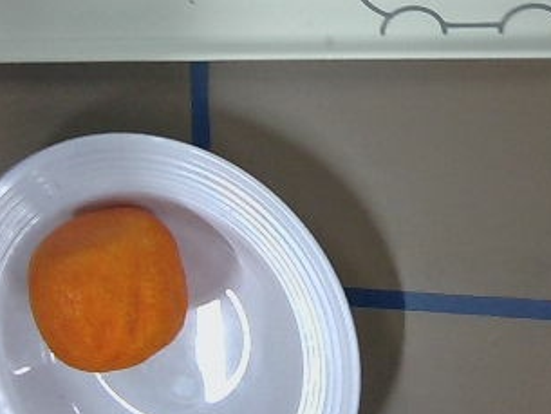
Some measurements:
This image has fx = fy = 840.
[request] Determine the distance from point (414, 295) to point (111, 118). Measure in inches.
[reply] ~7.1 inches
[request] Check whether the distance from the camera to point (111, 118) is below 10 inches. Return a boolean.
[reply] false
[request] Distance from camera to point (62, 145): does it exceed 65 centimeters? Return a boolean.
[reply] false
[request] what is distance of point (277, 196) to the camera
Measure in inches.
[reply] Approximately 16.9 inches.
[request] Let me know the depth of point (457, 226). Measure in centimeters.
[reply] I'd say 40.3 centimeters.
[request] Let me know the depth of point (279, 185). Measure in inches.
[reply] 16.8 inches from the camera.
